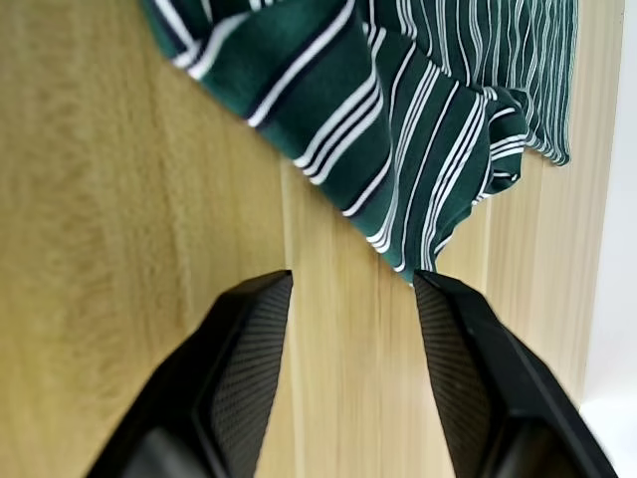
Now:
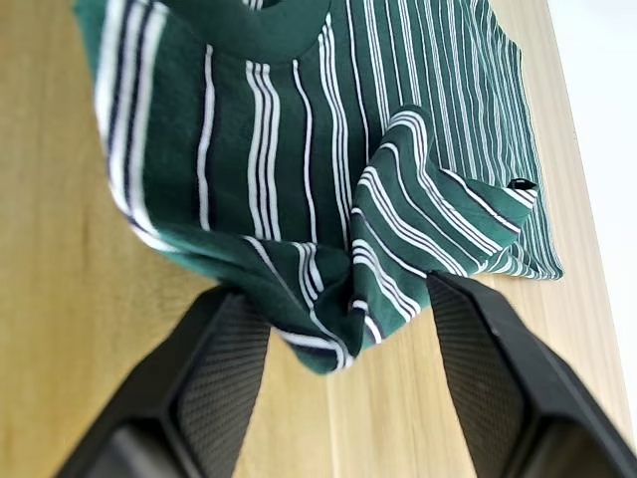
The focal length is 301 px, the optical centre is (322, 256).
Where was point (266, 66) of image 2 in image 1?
out of view
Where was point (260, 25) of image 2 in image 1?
out of view
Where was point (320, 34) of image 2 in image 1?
out of view
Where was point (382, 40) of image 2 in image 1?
out of view
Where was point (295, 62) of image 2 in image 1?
out of view
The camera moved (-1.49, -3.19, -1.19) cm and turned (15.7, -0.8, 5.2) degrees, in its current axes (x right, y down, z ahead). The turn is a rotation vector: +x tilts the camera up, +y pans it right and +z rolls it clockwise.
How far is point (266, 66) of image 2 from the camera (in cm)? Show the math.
Same point in image 1: out of view, so can't triangulate
Estimated depth: about 13.1 cm
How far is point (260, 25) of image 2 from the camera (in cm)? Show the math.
Same point in image 1: out of view, so can't triangulate
Estimated depth: about 12.8 cm
